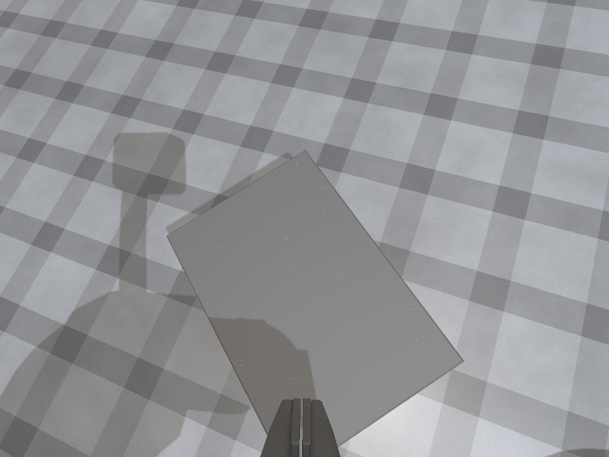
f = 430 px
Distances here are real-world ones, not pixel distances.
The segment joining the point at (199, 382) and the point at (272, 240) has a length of 3 inches.
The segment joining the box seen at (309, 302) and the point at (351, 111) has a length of 5 inches.
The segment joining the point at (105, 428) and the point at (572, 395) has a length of 9 inches.
